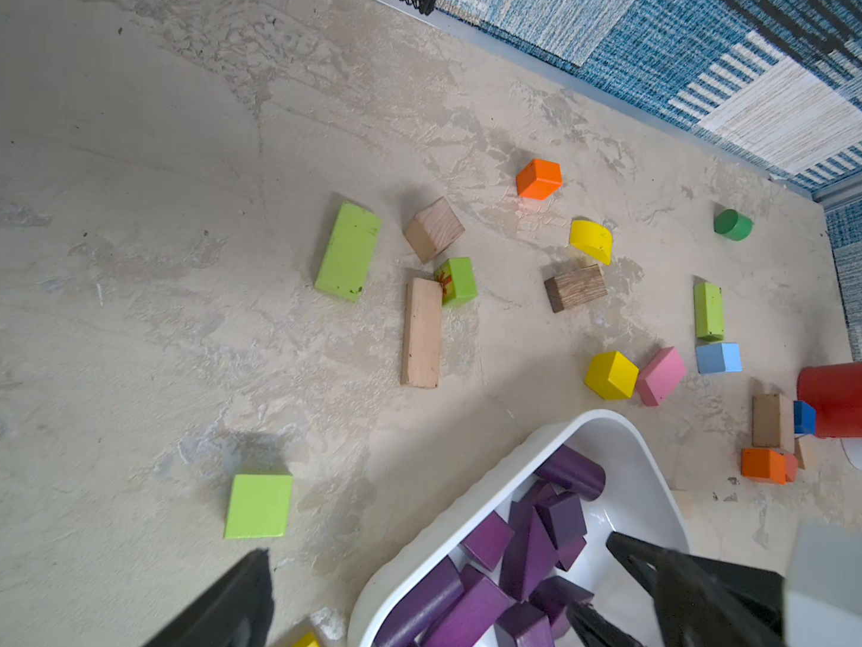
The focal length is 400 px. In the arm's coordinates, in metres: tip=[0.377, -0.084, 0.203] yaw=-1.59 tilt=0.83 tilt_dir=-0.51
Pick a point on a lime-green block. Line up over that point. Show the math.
Lime-green block: pixel (348, 256)
Where the gripper would land: (336, 491)
Offset right in the image ≈ -0.006 m (as if seen from straight overhead; perspective puts the point's pixel right of the landing spot)
Offset up in the image ≈ 0.142 m
Image right, in the arm's axes = (cos(yaw), sin(yaw)) = (cos(-1.59), sin(-1.59)) = (-0.019, -1.000)
Image up, in the arm's axes = (-sin(yaw), cos(yaw)) = (1.000, -0.019)
Move = offset right × image right + offset up × image up = -0.006 × (-0.019, -1.000) + 0.142 × (1.000, -0.019) = (0.142, 0.003) m
Target = tip + move = (0.377, -0.084) + (0.142, 0.003) = (0.519, -0.081) m
Length of the move = √(0.142² + 0.003²) = 0.142 m
Lined up to begin with (within 0.02 m)? 0.142 ≥ 0.02, so no
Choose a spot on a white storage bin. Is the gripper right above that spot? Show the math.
White storage bin: pixel (636, 508)
Where the gripper would land: (336, 491)
Offset right in the image ≈ 0.232 m
Offset up in the image ≈ -0.023 m
Image right, in the arm's axes = (cos(yaw), sin(yaw)) = (cos(-1.59), sin(-1.59)) = (-0.019, -1.000)
Image up, in the arm's axes = (-sin(yaw), cos(yaw)) = (1.000, -0.019)
Move = offset right × image right + offset up × image up = 0.232 × (-0.019, -1.000) + (-0.023) × (1.000, -0.019) = (-0.027, -0.232) m
Target = tip + move = (0.377, -0.084) + (-0.027, -0.232) = (0.350, -0.316) m
Length of the move = √((-0.027)² + (-0.232)²) = 0.234 m
Lined up (within 0.02 m)? 0.234 ≥ 0.02, so no
